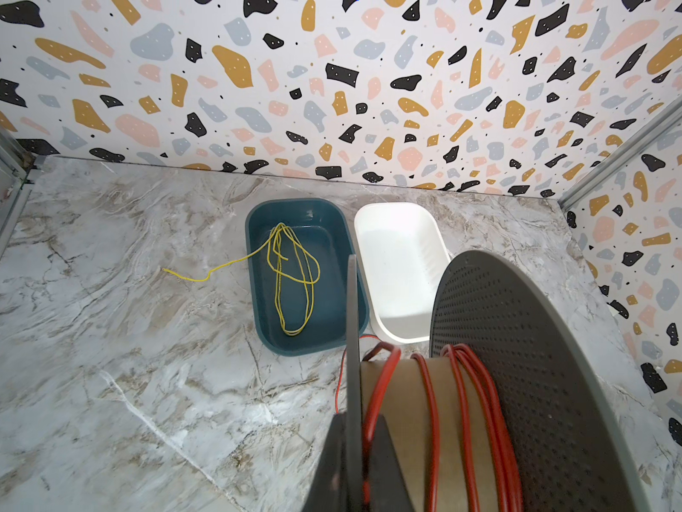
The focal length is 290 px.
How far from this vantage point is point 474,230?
63.6 centimetres

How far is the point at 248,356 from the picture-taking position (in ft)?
1.424

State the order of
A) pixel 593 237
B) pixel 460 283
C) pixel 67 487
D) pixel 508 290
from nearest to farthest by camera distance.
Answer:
pixel 508 290 < pixel 460 283 < pixel 67 487 < pixel 593 237

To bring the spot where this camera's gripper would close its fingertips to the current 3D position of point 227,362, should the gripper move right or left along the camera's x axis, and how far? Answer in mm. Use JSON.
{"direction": "left", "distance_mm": 170}

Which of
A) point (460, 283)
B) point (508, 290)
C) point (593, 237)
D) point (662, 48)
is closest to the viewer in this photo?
point (508, 290)

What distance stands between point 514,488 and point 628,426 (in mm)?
651

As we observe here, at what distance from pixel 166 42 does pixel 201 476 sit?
1.732 feet

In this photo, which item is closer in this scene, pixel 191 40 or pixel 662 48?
pixel 191 40

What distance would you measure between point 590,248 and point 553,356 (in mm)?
869

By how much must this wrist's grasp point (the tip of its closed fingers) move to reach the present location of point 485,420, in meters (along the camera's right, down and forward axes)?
(0.055, 0.010, 0.024)

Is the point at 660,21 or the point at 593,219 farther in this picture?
the point at 593,219

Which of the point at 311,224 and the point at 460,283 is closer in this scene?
the point at 460,283

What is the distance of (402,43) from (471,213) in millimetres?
371

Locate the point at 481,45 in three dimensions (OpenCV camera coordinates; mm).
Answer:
(220, -303, 443)

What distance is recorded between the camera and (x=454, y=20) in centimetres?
41.4

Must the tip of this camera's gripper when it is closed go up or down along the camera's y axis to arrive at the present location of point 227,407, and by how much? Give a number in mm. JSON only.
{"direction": "down", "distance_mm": 140}

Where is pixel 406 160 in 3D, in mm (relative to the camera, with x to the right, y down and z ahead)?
(146, -191, 623)

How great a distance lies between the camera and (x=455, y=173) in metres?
0.666

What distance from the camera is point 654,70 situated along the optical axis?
1.606 feet

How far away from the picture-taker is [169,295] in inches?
17.98

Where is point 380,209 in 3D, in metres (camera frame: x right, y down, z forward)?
(0.077, -0.080, 0.537)

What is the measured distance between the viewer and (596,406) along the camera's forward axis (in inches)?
2.64

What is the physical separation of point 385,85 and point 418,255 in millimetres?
289

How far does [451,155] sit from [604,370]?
0.517m

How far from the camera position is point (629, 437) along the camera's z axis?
474 millimetres

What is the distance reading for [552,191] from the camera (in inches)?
29.23

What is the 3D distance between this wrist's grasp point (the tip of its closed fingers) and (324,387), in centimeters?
36.4
